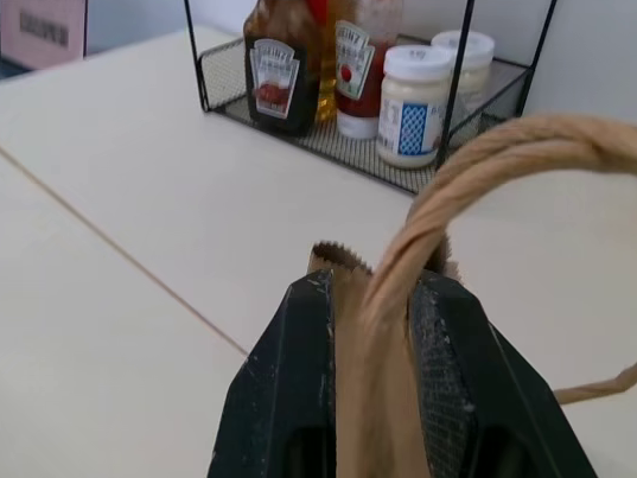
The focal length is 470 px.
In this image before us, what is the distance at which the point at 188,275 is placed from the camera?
33.6cm

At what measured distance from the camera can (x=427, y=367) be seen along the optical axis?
7.8 cm

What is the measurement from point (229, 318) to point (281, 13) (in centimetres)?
28.6

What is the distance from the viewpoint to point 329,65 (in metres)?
0.460

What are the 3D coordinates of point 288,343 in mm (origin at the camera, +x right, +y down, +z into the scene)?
(-4, 16, 70)

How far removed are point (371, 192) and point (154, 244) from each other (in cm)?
18.9

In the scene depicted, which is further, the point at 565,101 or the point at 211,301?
the point at 565,101

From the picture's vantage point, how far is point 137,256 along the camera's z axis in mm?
350

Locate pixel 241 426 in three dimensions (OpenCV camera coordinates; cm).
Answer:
(-1.0, 2.4, 6.0)

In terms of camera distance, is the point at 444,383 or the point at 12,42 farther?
the point at 12,42

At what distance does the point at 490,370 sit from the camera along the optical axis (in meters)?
0.065

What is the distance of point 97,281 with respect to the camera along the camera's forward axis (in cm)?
33.1

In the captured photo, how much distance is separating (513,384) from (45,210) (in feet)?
1.391

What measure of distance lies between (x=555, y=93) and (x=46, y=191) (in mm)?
497

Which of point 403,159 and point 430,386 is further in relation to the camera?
point 403,159

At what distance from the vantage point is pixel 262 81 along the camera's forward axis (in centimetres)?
46.3

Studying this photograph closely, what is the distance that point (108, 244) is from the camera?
1.186ft
